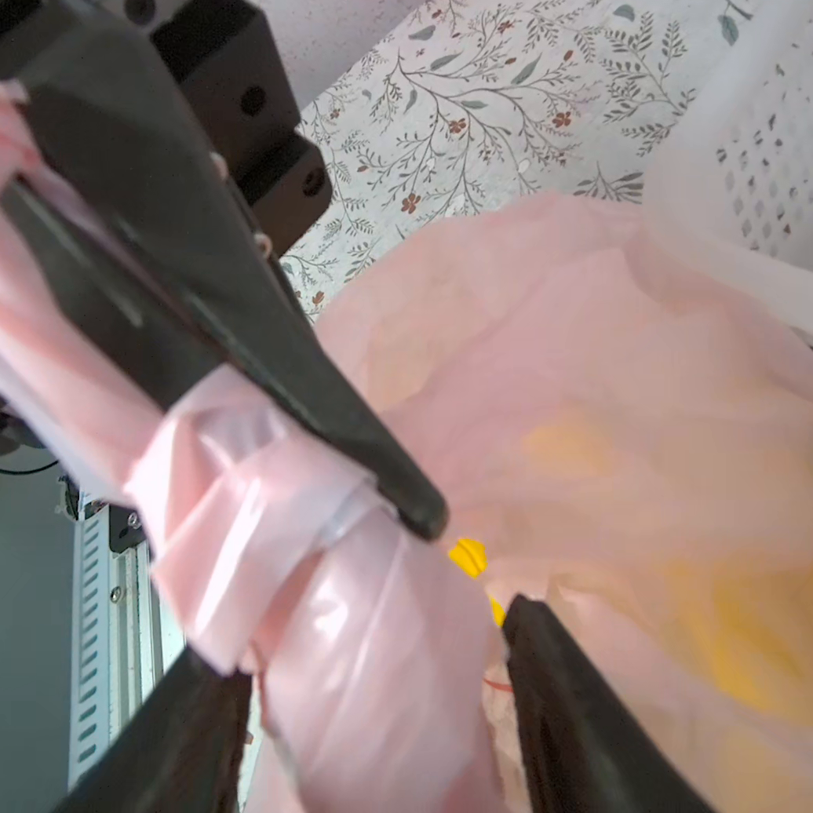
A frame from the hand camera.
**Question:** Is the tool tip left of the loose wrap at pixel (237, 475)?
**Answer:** Nope

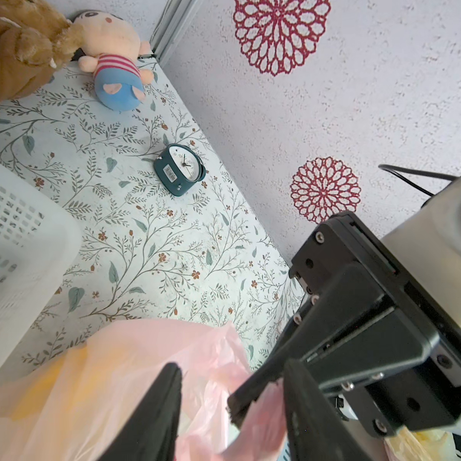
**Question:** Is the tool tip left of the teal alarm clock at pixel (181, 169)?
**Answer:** Nope

